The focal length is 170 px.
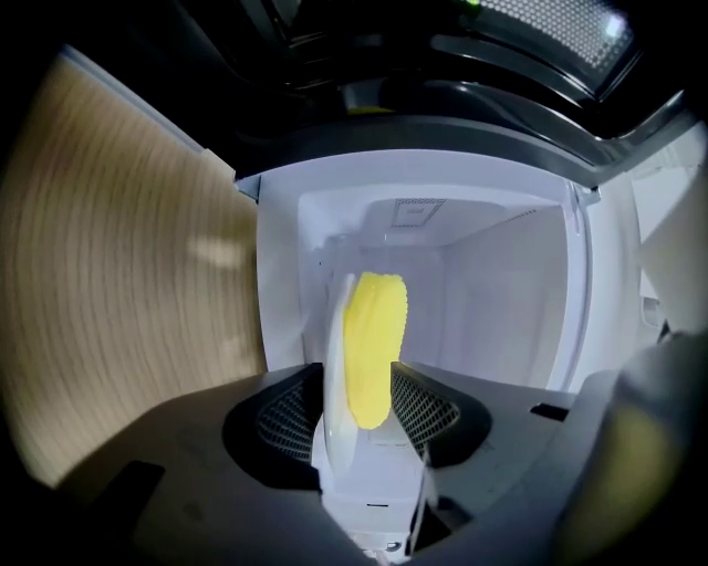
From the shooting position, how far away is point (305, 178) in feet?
0.264

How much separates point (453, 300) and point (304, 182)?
0.957 ft

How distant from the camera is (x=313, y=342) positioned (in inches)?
3.86

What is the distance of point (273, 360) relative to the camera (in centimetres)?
9.4

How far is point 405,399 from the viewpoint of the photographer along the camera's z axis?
0.075 meters

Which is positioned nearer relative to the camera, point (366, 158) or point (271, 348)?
point (366, 158)

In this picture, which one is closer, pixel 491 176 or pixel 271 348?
pixel 491 176

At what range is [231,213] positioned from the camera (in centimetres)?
8.1

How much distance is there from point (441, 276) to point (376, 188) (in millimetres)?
272

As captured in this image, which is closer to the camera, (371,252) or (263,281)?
(263,281)

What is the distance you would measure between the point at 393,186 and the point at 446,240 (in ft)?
0.727

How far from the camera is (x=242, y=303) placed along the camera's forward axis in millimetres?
93

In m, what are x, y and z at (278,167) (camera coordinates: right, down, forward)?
(-0.038, -0.057, 0.069)

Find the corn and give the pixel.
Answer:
[374,347]

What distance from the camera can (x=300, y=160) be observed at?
0.066m

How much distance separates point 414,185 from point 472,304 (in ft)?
0.709

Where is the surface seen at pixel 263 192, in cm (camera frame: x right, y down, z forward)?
(-5.6, -5.4, 8.7)

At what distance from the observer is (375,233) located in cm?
25.9
